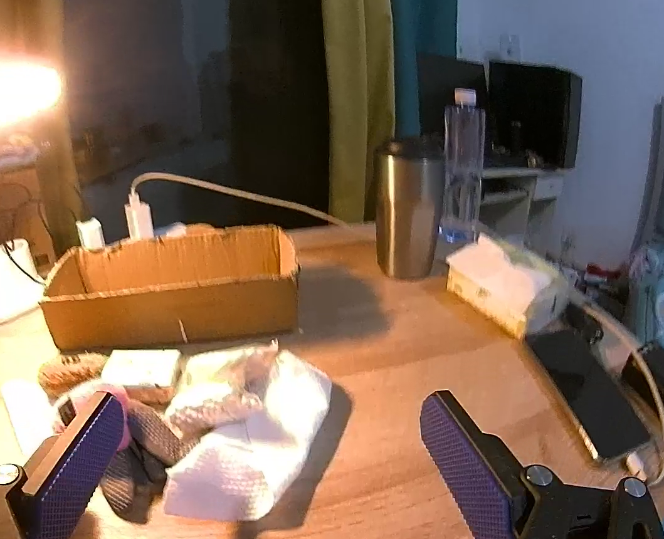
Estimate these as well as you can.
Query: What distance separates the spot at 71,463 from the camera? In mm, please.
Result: 66 mm
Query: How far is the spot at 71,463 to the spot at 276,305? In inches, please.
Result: 11.4 in
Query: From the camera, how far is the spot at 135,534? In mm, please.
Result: 174 mm
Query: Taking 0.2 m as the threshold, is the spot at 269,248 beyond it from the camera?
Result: Yes
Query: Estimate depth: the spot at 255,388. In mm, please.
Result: 283 mm
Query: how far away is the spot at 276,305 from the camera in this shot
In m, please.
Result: 0.356 m
